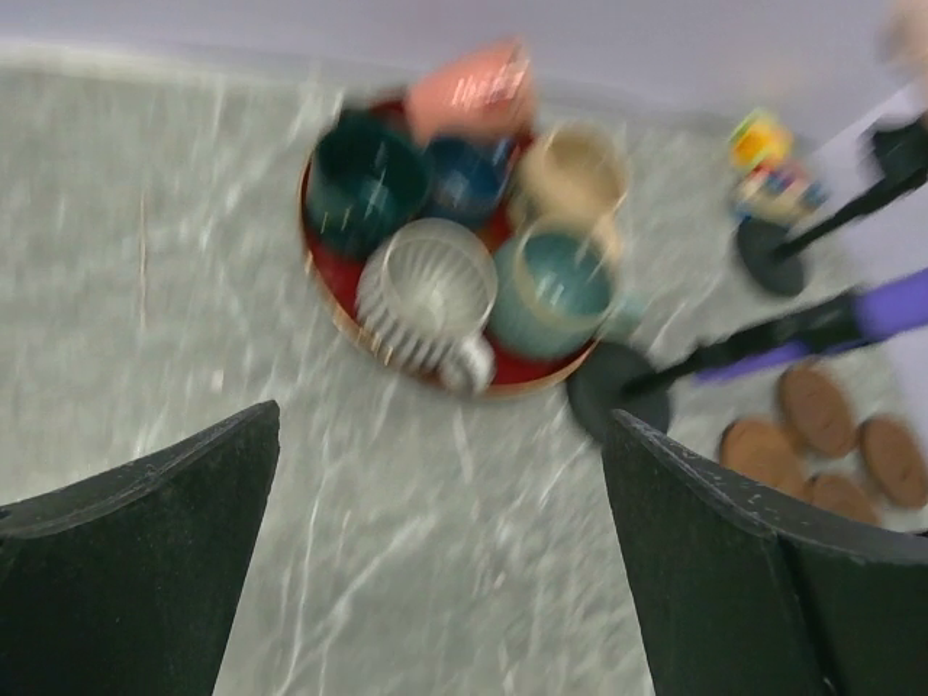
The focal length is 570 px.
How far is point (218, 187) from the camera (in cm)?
45.6
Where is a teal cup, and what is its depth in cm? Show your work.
Location: (529, 315)
Endpoints: (489, 329), (617, 261)
Span in pixels = √((617 - 489)² + (329 - 261)²) = 145 px
Real span ≈ 11.9 cm
Distance from the camera = focal length × real span / span in pixels = 570 × 11.9 / 145 = 46.8 cm
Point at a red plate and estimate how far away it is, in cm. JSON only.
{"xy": [519, 376], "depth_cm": 48.6}
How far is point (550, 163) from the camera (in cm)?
50.3
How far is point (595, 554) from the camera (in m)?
0.473
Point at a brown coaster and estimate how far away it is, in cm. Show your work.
Location: (893, 460)
Endpoints: (874, 418), (916, 507)
Span in pixels = √((916 - 874)² + (507 - 418)²) = 98 px
Real span ≈ 10.6 cm
Distance from the camera = focal length × real span / span in pixels = 570 × 10.6 / 98 = 61.7 cm
